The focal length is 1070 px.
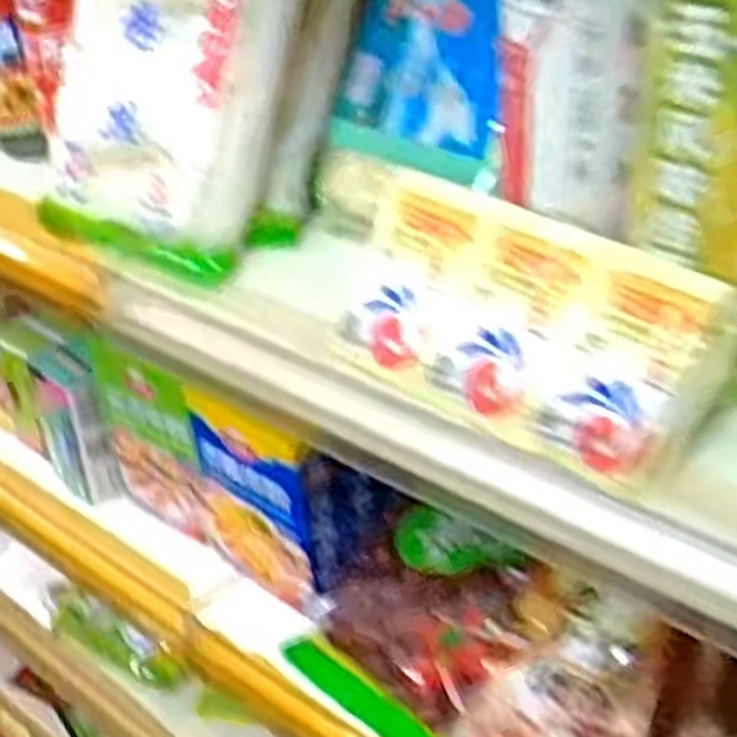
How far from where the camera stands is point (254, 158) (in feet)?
1.903

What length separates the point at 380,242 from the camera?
19.68 inches

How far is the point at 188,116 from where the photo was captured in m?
0.556

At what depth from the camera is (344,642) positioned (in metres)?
0.698

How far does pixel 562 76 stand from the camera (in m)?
0.440

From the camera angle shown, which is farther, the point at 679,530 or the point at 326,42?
the point at 326,42

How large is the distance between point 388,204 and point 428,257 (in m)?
0.052

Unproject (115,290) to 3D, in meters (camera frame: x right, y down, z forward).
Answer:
(-0.139, -0.041, 0.591)

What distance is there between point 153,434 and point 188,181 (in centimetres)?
26.0

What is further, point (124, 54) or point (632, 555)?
point (124, 54)

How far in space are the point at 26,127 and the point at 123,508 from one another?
0.298 m

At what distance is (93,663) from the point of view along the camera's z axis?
0.959m

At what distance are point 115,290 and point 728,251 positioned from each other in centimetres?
32.8

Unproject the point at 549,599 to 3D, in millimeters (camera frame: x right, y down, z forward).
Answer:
(100, 128, 580)

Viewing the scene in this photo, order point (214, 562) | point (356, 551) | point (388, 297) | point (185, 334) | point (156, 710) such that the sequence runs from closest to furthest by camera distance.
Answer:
point (388, 297), point (185, 334), point (356, 551), point (214, 562), point (156, 710)

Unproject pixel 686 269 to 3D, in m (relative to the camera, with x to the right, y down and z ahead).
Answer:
(0.119, -0.036, 0.407)

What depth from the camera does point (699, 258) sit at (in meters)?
0.405

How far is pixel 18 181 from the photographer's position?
750mm

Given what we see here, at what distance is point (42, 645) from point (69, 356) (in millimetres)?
343

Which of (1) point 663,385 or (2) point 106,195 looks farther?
(2) point 106,195

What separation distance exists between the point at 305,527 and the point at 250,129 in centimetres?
25.1

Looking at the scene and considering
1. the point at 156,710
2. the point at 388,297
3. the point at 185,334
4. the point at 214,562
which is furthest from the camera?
the point at 156,710

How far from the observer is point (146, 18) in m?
0.566
